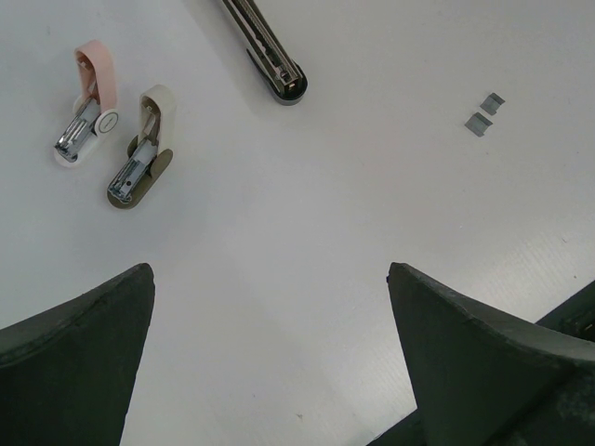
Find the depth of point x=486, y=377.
84 millimetres.
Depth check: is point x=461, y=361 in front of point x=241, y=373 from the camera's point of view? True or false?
True.
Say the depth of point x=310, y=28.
351 millimetres.
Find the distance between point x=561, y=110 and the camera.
351 millimetres.
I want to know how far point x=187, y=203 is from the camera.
336 millimetres.
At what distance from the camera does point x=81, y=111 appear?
320 millimetres.
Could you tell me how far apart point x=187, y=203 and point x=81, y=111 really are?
114 millimetres.
